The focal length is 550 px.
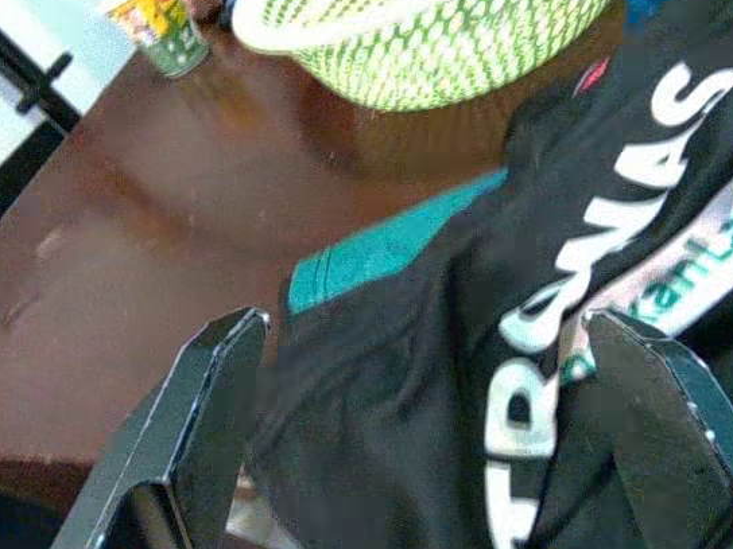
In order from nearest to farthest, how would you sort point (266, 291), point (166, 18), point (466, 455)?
point (466, 455) < point (266, 291) < point (166, 18)

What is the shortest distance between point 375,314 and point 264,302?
136 millimetres

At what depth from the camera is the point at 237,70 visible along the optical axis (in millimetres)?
613

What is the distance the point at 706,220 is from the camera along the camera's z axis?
0.17 meters

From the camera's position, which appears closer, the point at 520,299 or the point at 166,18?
the point at 520,299

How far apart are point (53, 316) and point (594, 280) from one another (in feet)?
1.41

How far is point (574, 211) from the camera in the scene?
20.0 centimetres

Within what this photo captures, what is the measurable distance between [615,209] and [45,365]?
402 millimetres

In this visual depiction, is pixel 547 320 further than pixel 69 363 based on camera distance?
No

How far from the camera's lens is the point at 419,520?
0.535ft

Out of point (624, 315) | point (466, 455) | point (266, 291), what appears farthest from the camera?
point (266, 291)

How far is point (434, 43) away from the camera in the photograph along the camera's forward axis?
30.1 centimetres

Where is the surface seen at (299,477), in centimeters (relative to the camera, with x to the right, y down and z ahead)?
(-2.3, 7.2, 19.8)

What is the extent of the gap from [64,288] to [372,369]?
0.38m

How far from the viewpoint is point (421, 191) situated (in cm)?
32.8

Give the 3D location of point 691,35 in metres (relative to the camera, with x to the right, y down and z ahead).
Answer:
(0.138, -0.102, 0.223)

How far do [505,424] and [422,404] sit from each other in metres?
0.03

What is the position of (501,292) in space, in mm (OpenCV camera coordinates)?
(47, 6, 188)

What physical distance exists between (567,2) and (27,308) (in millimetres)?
481

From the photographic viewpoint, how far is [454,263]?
20.2 centimetres

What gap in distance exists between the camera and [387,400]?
19.0 centimetres

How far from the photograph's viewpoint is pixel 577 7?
29.9cm

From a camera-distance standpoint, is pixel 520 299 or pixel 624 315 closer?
pixel 624 315
